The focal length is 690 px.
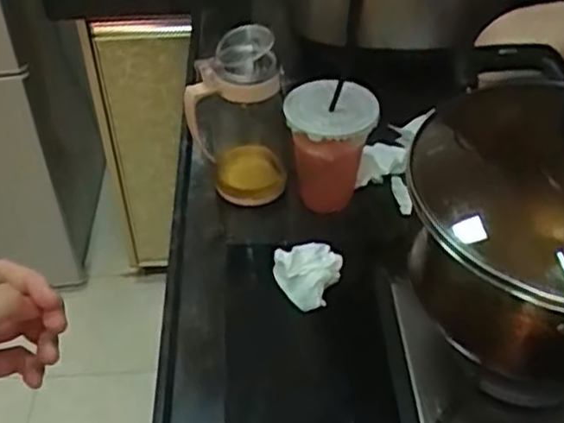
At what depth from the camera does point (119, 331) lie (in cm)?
142.3

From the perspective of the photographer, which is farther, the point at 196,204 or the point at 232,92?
the point at 196,204

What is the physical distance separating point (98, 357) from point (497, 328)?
1043 millimetres

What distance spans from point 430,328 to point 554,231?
0.154 m

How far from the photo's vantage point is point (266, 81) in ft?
2.142

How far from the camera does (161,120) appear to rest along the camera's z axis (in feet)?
4.225

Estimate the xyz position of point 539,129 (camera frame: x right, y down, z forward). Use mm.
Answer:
(201, -64, 549)

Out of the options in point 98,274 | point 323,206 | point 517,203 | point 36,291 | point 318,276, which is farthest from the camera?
point 98,274

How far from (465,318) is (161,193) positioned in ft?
3.210

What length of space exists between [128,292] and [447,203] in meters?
1.083

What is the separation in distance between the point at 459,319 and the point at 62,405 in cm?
106.8

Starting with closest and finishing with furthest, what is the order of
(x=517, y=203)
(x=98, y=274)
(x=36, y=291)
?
(x=36, y=291)
(x=517, y=203)
(x=98, y=274)

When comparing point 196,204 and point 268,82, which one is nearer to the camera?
point 268,82

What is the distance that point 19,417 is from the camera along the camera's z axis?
127.6 centimetres

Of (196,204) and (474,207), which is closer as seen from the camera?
(474,207)

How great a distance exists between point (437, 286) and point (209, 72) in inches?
11.47

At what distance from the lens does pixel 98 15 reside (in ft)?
3.404

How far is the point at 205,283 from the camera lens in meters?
0.677

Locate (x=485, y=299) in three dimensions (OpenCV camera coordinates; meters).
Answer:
(0.143, 0.062, 0.493)

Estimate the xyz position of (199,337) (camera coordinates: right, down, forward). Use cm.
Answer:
(-7.5, 11.4, 62.4)

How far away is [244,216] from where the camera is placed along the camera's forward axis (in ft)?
2.473

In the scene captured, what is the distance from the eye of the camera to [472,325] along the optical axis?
51.8 cm

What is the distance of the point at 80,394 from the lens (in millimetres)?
1362
